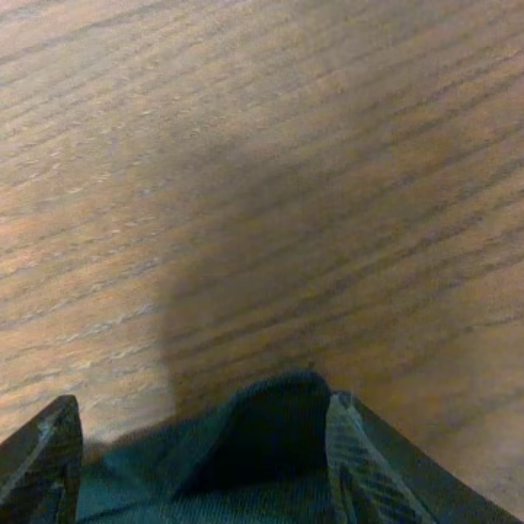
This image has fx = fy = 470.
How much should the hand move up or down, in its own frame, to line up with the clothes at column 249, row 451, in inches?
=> Jog 0.9 in down.
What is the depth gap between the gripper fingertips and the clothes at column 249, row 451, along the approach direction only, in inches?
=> 0.6 in in the pointing direction.
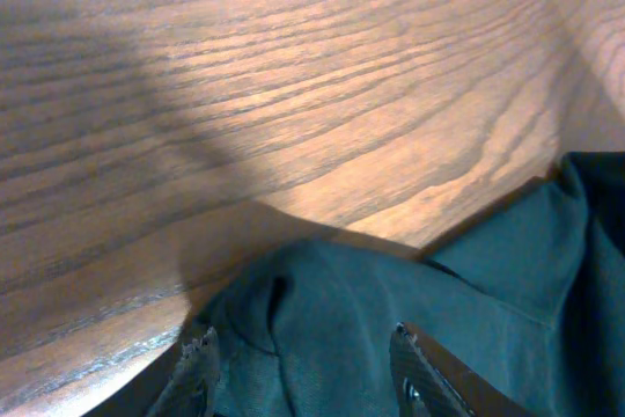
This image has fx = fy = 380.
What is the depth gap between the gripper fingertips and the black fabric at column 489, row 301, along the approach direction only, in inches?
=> 3.1 in in the pointing direction.
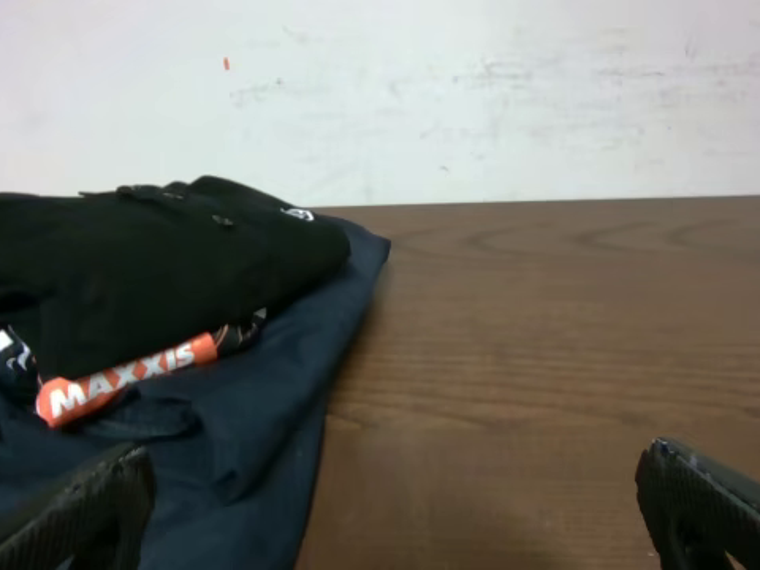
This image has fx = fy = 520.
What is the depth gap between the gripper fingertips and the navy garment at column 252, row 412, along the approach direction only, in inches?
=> 4.8 in in the pointing direction.
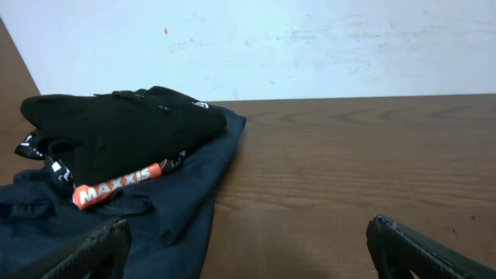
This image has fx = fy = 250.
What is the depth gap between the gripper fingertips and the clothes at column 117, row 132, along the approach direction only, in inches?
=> 6.4 in in the pointing direction.
